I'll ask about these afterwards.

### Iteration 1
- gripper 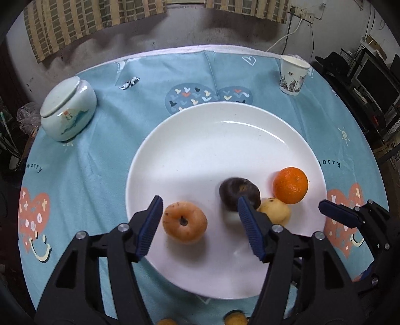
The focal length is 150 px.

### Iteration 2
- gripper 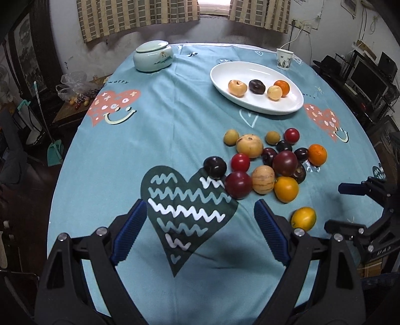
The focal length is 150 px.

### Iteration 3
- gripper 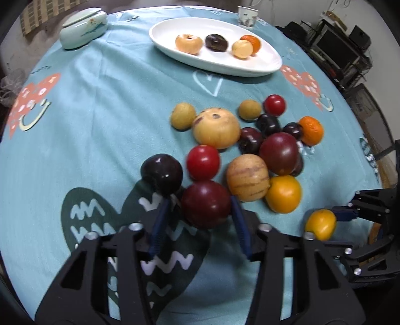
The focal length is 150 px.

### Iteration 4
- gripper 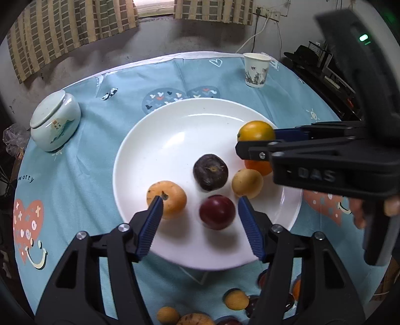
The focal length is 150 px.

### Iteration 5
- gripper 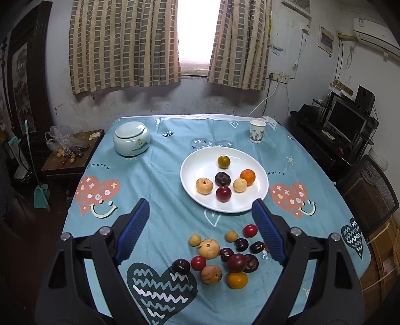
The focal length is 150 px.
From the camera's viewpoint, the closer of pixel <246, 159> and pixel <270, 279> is pixel <270, 279>.
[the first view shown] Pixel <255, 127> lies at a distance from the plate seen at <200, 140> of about 3 inches.
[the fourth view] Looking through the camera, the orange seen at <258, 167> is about 7 inches away.
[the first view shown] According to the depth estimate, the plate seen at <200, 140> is 8 inches from the camera.
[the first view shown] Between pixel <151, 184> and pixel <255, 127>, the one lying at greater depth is pixel <255, 127>.
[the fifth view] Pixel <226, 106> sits 48 inches from the camera.
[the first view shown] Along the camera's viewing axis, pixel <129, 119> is 9 inches out.
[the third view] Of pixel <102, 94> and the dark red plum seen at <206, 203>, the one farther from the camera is pixel <102, 94>.
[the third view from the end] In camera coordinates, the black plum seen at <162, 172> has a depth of 4 inches.
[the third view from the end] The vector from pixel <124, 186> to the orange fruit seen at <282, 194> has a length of 5 inches.
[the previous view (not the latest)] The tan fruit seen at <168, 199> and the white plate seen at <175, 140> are 4 inches apart.
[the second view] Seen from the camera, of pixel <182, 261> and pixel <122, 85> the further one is pixel <122, 85>.
